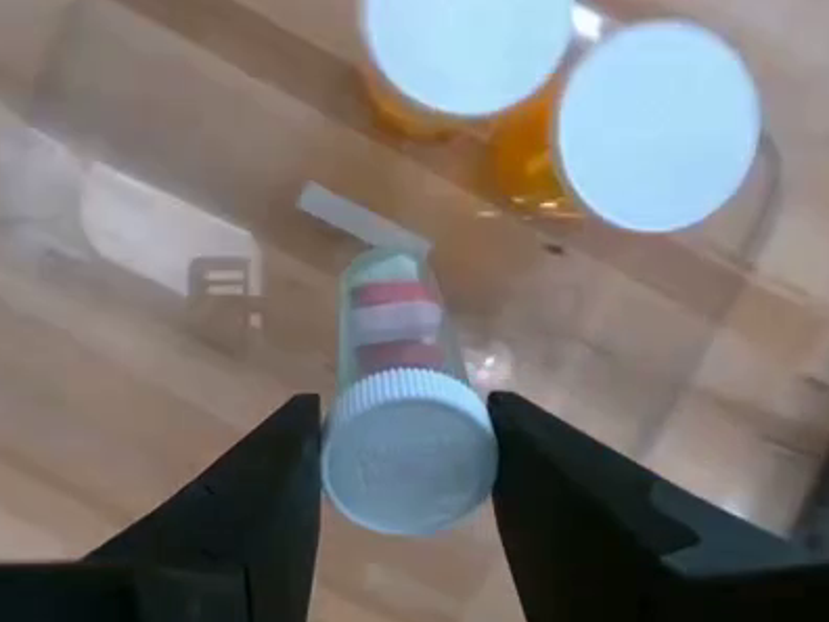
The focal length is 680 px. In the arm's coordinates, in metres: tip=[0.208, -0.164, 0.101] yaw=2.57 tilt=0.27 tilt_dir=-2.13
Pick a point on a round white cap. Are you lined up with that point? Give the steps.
Round white cap: pixel (411, 447)
Going straight down, the gripper lands at: (412, 416)
Error right in the image ~ -0.001 m
Error up in the image ~ -0.001 m
Image right, in the arm's axes = (cos(yaw), sin(yaw)) = (cos(2.57), sin(2.57)) = (-0.841, 0.541)
Image up, in the arm's axes = (-sin(yaw), cos(yaw)) = (-0.541, -0.841)
Move = error right * image right + error up * image up = -0.001 * (-0.841, 0.541) + (-0.001) * (-0.541, -0.841) = (0.001, 0.000) m
Goal = tip + move = (0.208, -0.164) + (0.001, 0.000) = (0.209, -0.164) m
Length of the move = sqrt(0.001**2 + 0.000**2) = 0.001 m
Lined up (within 0.02 m)? 0.001 < 0.02, so yes
